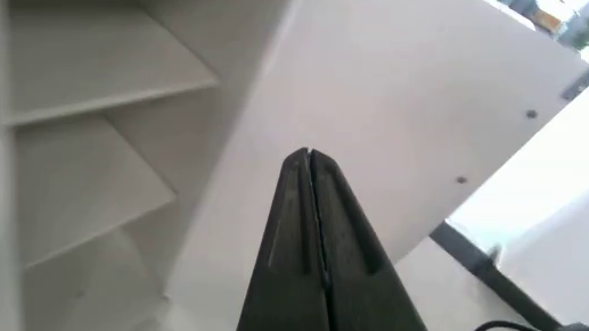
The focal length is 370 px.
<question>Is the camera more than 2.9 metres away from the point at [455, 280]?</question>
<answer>no</answer>
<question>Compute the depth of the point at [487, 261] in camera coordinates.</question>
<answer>1.50 metres</answer>
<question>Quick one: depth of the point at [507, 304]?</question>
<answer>1.47 metres</answer>
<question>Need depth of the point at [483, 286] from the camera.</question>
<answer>1.49 metres</answer>
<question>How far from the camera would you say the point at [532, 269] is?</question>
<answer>1.40 metres</answer>
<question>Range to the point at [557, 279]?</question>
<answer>1.33 metres</answer>
